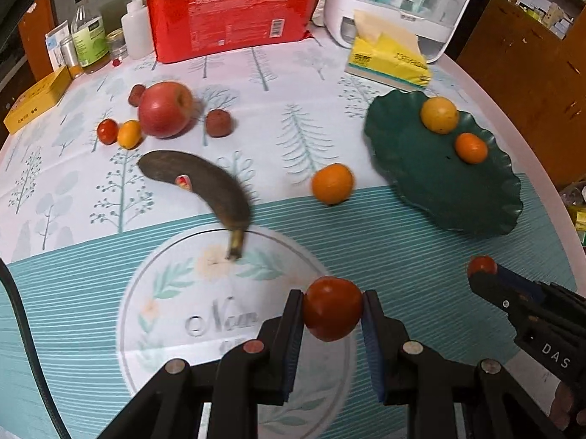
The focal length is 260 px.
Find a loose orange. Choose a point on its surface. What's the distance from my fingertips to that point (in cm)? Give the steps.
Where the fingertips would meet: pixel (327, 300), depth ≈ 13.1 cm
Loose orange: pixel (332, 183), depth ≈ 22.3 cm
Ahead = object depth − fingertip depth = 22.3 − 13.1 = 9.2 cm
Right of the fingertips ≈ 0.4 cm
Down from the fingertips ≈ -7.7 cm
Distance = √(ahead² + right² + down²) = √(9.2² + 0.4² + (-7.7)²) = 12.0 cm
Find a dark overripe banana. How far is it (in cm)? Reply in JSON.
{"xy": [202, 187], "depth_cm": 20.4}
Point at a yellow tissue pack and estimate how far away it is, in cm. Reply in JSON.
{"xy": [387, 58], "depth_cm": 33.4}
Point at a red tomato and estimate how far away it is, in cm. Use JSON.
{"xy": [332, 313], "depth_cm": 10.7}
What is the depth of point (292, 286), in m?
0.211
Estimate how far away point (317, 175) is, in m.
0.227
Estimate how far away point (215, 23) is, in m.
0.287
